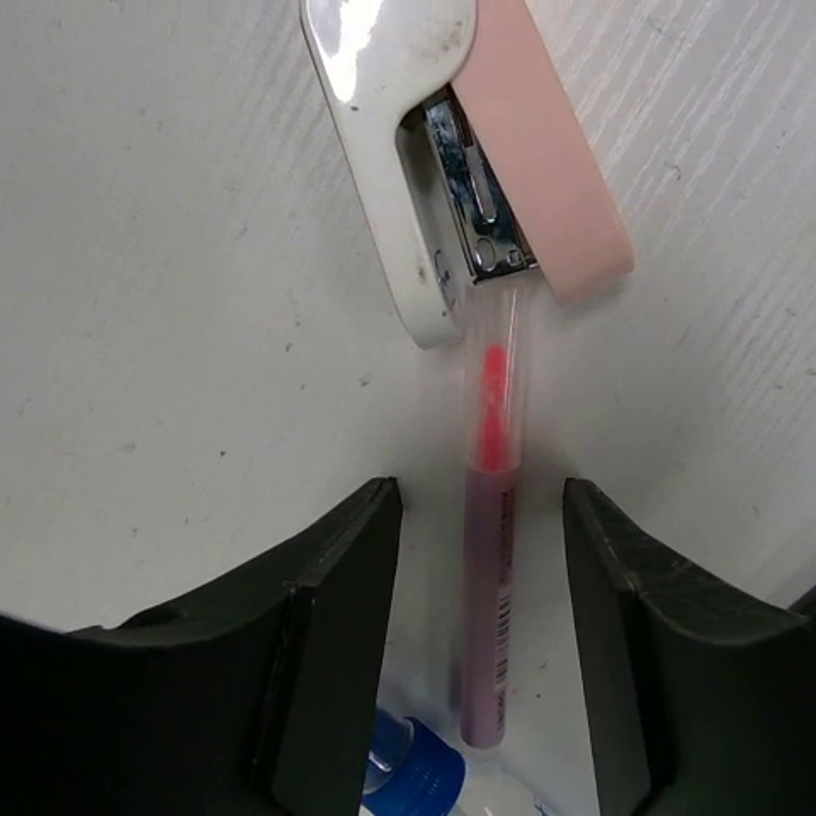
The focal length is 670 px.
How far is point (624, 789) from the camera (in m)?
0.080
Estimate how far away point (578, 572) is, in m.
0.114
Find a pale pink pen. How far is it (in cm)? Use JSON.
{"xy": [495, 305], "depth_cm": 13.2}
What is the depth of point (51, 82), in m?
0.120
